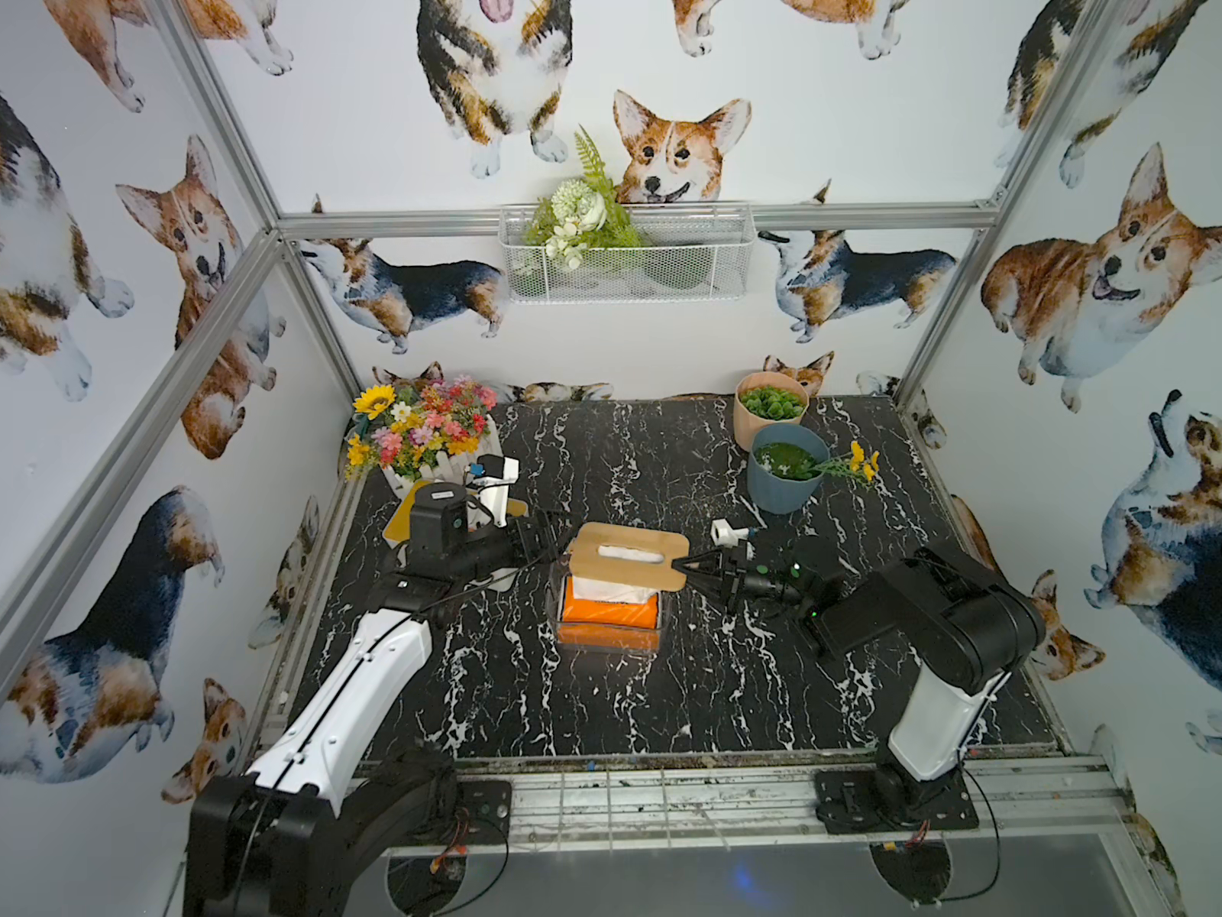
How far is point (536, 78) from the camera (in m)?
0.803
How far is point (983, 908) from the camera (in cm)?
70.0
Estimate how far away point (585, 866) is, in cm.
73.8
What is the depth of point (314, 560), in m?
1.056
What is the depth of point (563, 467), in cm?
112.9
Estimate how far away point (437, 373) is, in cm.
122.0
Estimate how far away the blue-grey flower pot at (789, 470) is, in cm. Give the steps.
True span ≈ 15.8 cm
Edges: (789, 426), (789, 513)
Span in the image = 513 - 426 = 87 px
Focal length ≈ 570 px
Depth = focal length * true span / span in the image = 570 * 15.8 / 87 = 103.5 cm
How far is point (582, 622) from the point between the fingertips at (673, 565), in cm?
16.3
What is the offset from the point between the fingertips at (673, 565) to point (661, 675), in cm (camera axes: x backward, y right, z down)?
-3.9, -1.5, 17.7
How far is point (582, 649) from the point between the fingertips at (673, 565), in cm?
20.8
